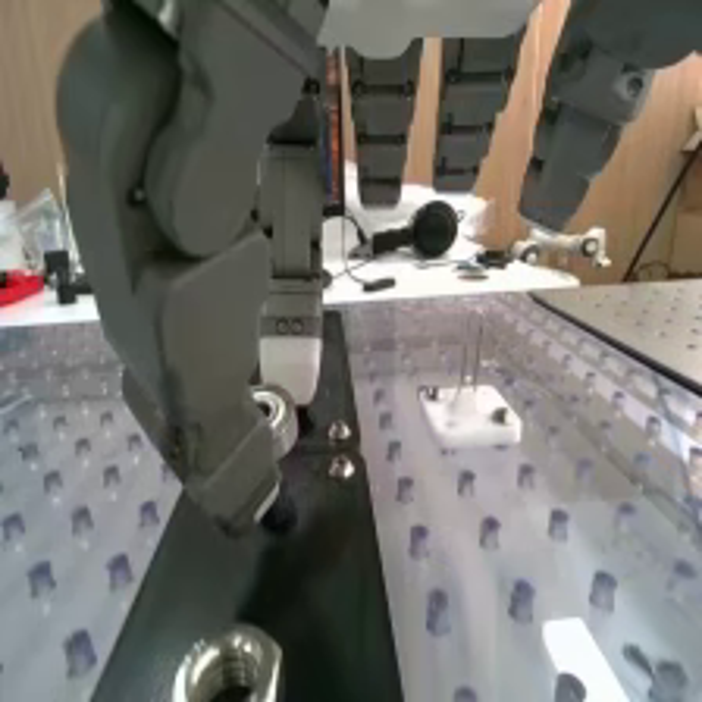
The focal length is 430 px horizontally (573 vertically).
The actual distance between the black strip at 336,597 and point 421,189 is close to 1.057 m.
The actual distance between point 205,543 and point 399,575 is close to 0.060 m.
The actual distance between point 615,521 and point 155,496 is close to 0.169 m.
